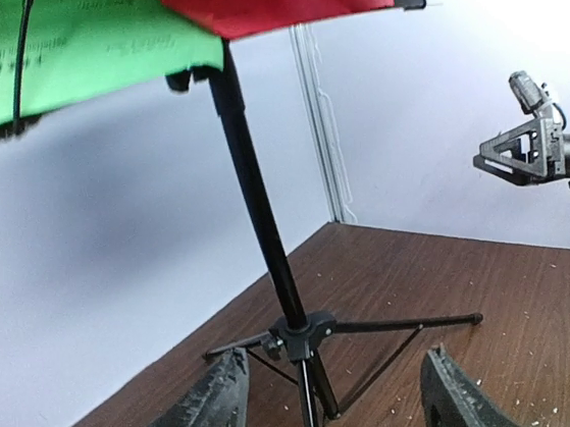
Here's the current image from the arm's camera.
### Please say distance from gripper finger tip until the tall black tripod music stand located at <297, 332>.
22.6 cm.

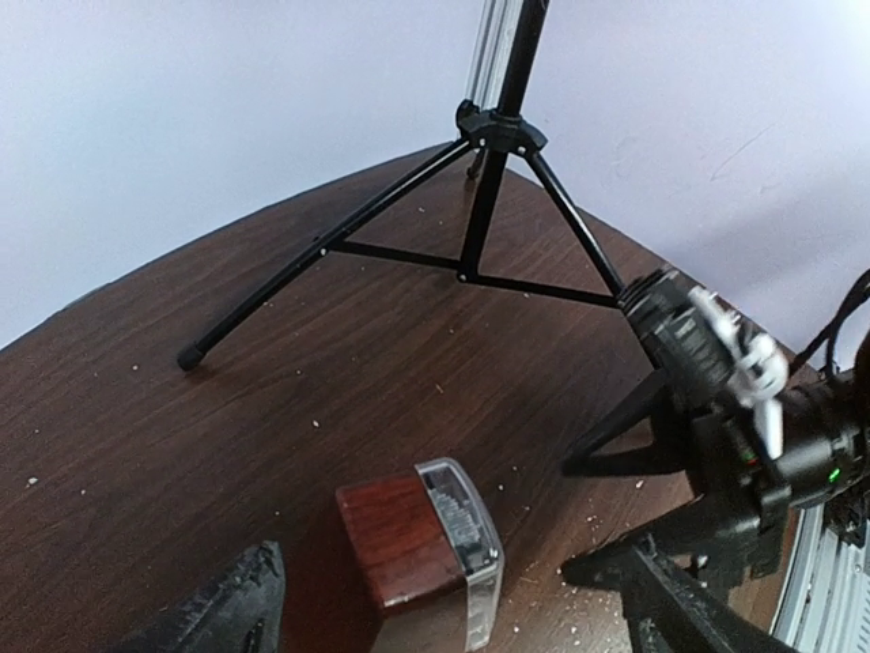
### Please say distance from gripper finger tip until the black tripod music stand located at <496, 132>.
31.3 cm.

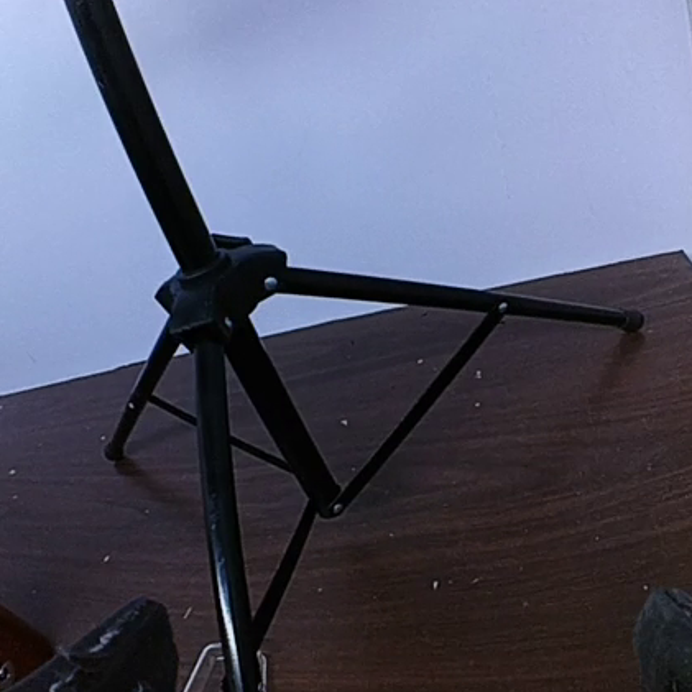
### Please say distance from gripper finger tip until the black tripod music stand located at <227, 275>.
18.0 cm.

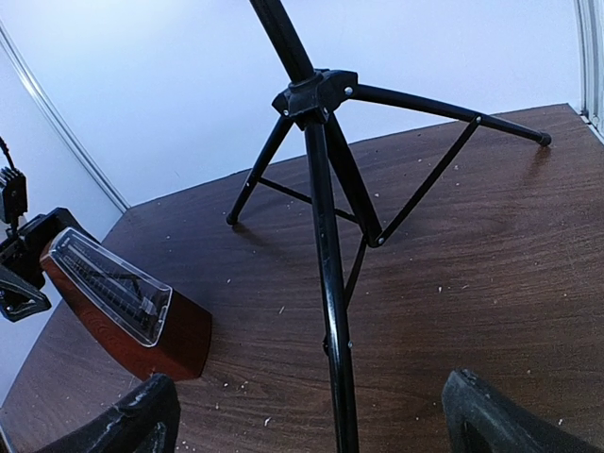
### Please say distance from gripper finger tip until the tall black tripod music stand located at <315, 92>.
17.9 cm.

